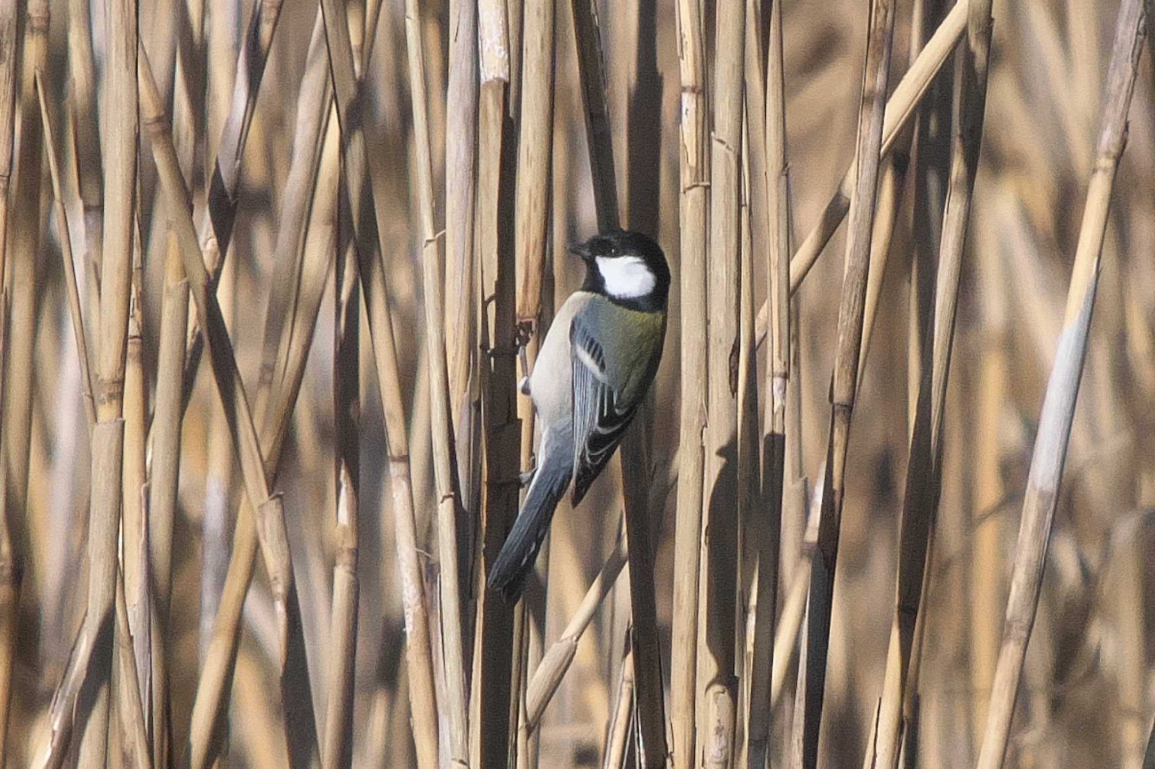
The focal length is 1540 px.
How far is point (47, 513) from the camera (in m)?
0.643
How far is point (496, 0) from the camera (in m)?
0.399
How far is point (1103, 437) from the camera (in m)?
0.630
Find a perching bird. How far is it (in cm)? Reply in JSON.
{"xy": [589, 383], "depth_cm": 51.6}
